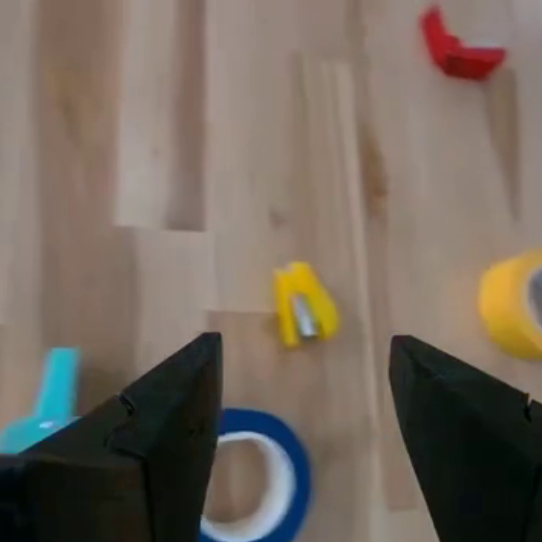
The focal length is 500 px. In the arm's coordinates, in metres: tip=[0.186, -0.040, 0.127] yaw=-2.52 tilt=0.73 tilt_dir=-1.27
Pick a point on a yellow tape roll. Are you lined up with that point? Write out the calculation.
Yellow tape roll: pixel (539, 308)
Going straight down, the gripper lands at: (211, 412)
Gap right in the picture ≈ 0.190 m
Gap up in the picture ≈ 0.061 m
Picture right, in the arm's axes = (cos(yaw), sin(yaw)) = (cos(-2.52), sin(-2.52)) = (-0.813, -0.582)
Picture up, in the arm's axes = (-sin(yaw), cos(yaw)) = (0.582, -0.813)
Move = gap right × picture right + gap up × picture up = 0.190 × (-0.813, -0.582) + 0.061 × (0.582, -0.813) = (-0.119, -0.160) m
Goal = tip + move = (0.186, -0.040) + (-0.119, -0.160) = (0.067, -0.200) m
Length of the move = √((-0.119)² + (-0.160)²) = 0.199 m
Lined up (within 0.02 m)? 0.199 ≥ 0.02, so no
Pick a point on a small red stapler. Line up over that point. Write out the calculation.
Small red stapler: pixel (464, 63)
Going straight down, the gripper lands at: (211, 412)
Gap right in the picture ≈ 0.150 m
Gap up in the picture ≈ 0.215 m
Picture right, in the arm's axes = (cos(yaw), sin(yaw)) = (cos(-2.52), sin(-2.52)) = (-0.813, -0.582)
Picture up, in the arm's axes = (-sin(yaw), cos(yaw)) = (0.582, -0.813)
Move = gap right × picture right + gap up × picture up = 0.150 × (-0.813, -0.582) + 0.215 × (0.582, -0.813) = (0.003, -0.262) m
Goal = tip + move = (0.186, -0.040) + (0.003, -0.262) = (0.189, -0.302) m
Length of the move = √(0.003² + (-0.262)²) = 0.262 m
Lined up before the move (within 0.02 m)? 0.262 ≥ 0.02, so no
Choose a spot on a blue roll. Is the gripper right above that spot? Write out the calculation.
Blue roll: pixel (259, 479)
Going straight down, the gripper lands at: (211, 412)
Gap right in the picture ≈ 0.023 m
Gap up in the picture ≈ -0.029 m
Picture right, in the arm's axes = (cos(yaw), sin(yaw)) = (cos(-2.52), sin(-2.52)) = (-0.813, -0.582)
Picture up, in the arm's axes = (-sin(yaw), cos(yaw)) = (0.582, -0.813)
Move = gap right × picture right + gap up × picture up = 0.023 × (-0.813, -0.582) + (-0.029) × (0.582, -0.813) = (-0.036, 0.010) m
Goal = tip + move = (0.186, -0.040) + (-0.036, 0.010) = (0.150, -0.030) m
Length of the move = √((-0.036)² + 0.010²) = 0.037 m
Lined up (within 0.02 m)? 0.037 ≥ 0.02, so no
